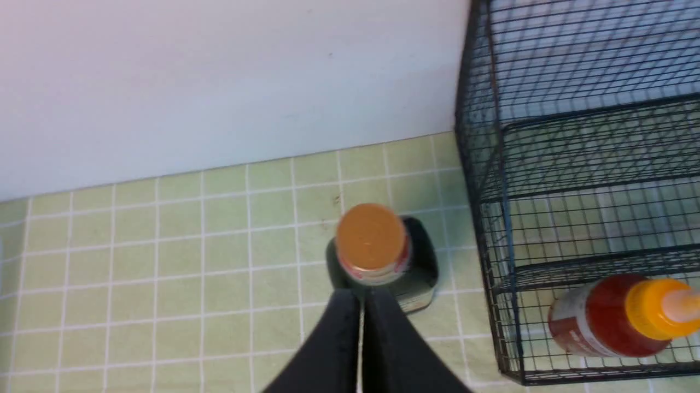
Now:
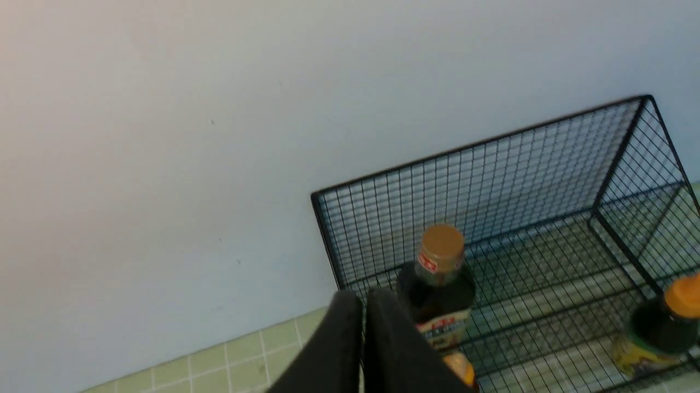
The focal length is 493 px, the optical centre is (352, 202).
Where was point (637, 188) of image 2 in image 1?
out of view
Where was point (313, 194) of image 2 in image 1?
out of view
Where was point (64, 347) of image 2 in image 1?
[88, 133]
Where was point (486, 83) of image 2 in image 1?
out of view
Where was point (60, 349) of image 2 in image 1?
[84, 135]
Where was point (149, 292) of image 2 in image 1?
[201, 80]
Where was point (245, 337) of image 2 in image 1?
[317, 156]
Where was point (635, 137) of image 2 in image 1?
out of view
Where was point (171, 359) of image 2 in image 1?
[224, 166]
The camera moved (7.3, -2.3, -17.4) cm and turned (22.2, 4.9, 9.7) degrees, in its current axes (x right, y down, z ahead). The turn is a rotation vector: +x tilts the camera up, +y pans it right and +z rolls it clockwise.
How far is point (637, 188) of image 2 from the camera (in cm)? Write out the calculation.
Same point in image 1: out of view, so can't triangulate
Depth ~ 60.9 cm
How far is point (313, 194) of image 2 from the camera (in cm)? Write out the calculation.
Same point in image 1: out of view, so can't triangulate
Depth ~ 46.4 cm
